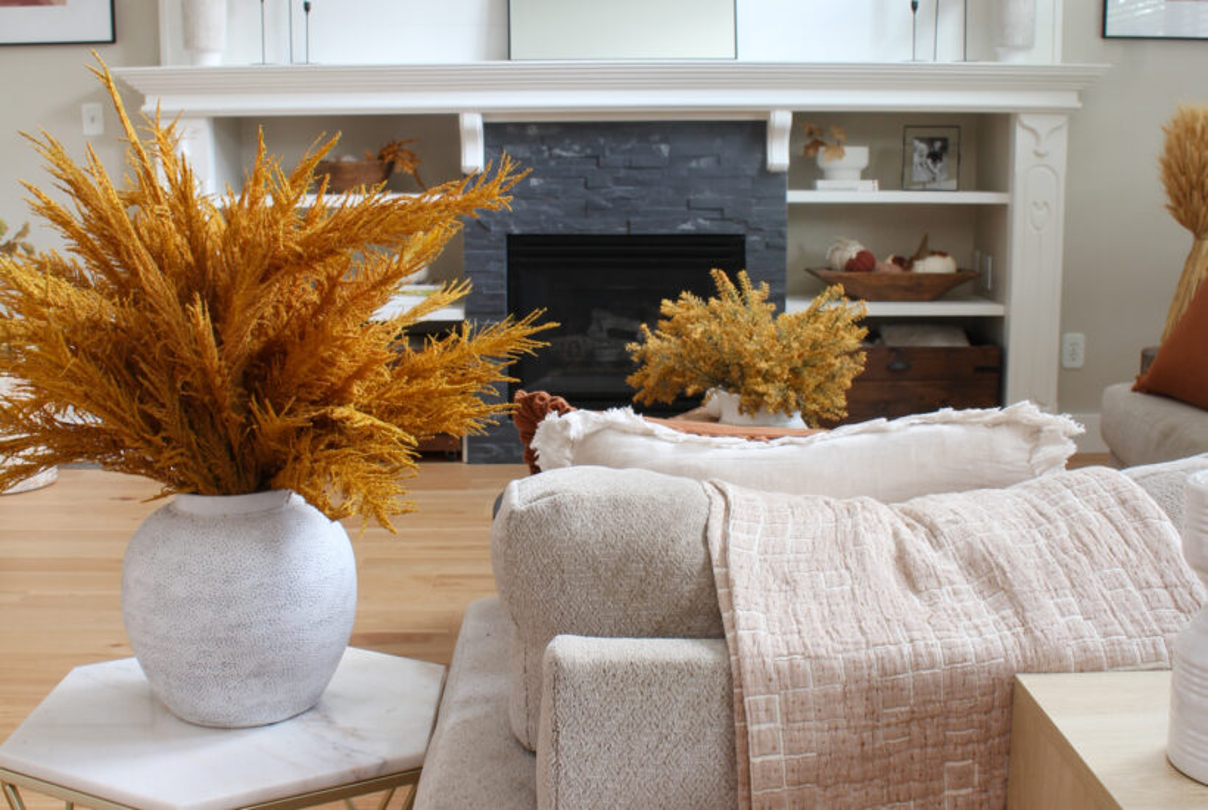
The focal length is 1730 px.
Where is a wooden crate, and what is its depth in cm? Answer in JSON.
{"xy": [924, 380], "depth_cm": 479.5}
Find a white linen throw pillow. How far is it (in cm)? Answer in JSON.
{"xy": [828, 451], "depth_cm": 236.0}
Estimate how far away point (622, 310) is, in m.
4.874
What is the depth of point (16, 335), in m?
2.146
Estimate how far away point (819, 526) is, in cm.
218.2
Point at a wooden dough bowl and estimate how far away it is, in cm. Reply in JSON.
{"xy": [896, 283], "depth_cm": 476.0}
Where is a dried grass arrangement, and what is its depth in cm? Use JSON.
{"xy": [753, 349], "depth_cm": 321.2}
